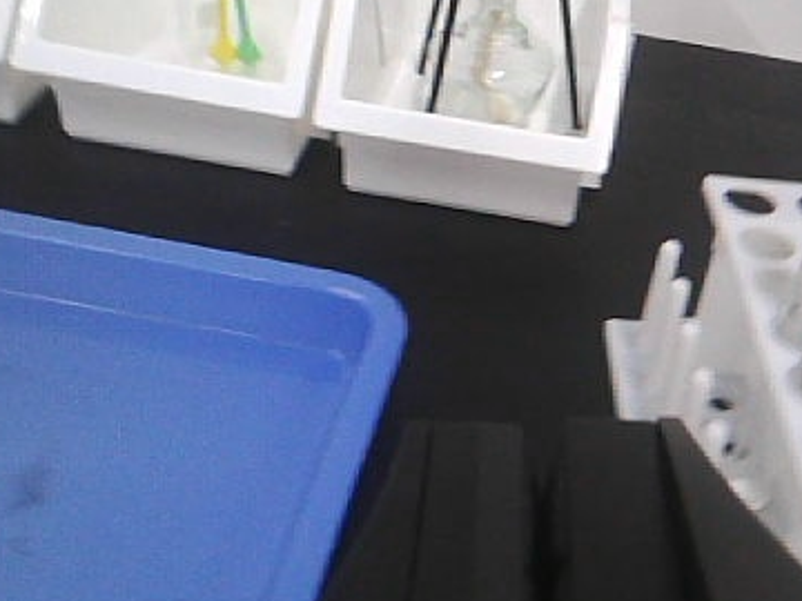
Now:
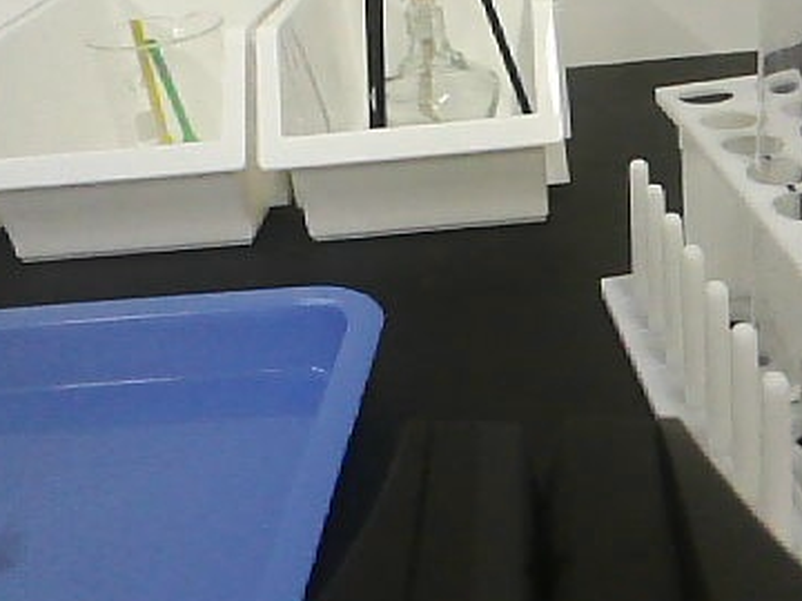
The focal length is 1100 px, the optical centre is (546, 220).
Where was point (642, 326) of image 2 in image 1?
[636, 386]
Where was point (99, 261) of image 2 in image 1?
[142, 158]
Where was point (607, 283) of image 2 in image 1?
[612, 326]
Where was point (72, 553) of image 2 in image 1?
[94, 502]
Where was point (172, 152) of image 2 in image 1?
[233, 84]
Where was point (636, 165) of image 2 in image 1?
[671, 246]
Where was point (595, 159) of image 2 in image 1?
[631, 164]
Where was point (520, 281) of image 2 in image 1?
[534, 295]
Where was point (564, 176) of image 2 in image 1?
[596, 182]
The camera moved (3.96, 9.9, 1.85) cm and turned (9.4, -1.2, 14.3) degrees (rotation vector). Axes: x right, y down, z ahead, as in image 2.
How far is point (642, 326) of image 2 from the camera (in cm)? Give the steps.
In image 1: (636, 386)
Lens distortion: small
With the camera's turn undone = (636, 386) rotated by (-9.4, 1.2, -14.3) degrees = (726, 544)
Shift in y = 544 − 326 = 218 px
Pixels from centre = 544 − 220 = 324 px
Depth = (focal length × move down − pixels from centre × move ahead) ÷ shift = (1100 × 9.9 − 324 × 1.85) ÷ 218 = (10890 − 599.4) ÷ 218 = 10290.6 ÷ 218 = 47.2 cm
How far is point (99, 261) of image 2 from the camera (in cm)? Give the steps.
In image 1: (142, 158)
Lens distortion: small
With the camera's turn undone = (142, 158) rotated by (-9.4, 1.2, -14.3) degrees = (183, 437)
Shift in y = 437 − 261 = 176 px
Pixels from centre = 437 − 220 = 217 px
Depth = (focal length × move down − pixels from centre × move ahead) ÷ shift = (1100 × 9.9 − 217 × 1.85) ÷ 176 = (10890 − 401.45) ÷ 176 = 10488.55 ÷ 176 = 59.6 cm
